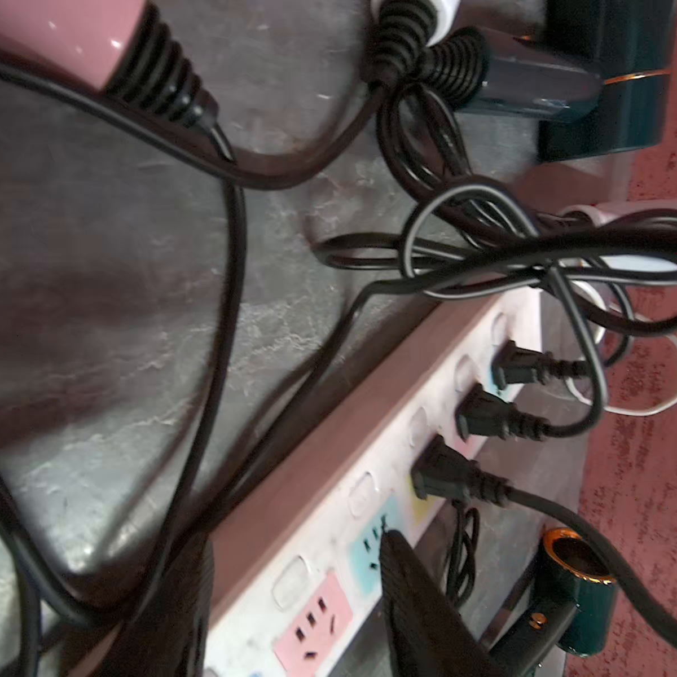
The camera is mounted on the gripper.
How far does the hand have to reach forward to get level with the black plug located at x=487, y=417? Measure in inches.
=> Roughly 3.6in ahead of the tips.
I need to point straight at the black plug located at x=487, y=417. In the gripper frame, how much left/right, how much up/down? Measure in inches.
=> Move the gripper 3.8in to the right and 1.3in down.
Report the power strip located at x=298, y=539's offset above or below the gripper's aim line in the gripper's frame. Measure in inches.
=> The gripper should go 1.4in down.
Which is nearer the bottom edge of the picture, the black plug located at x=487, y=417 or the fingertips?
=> The fingertips are closer to the bottom edge than the black plug located at x=487, y=417.
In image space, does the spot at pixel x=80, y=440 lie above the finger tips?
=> Yes.
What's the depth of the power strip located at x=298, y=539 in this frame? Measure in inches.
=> 5.4in.
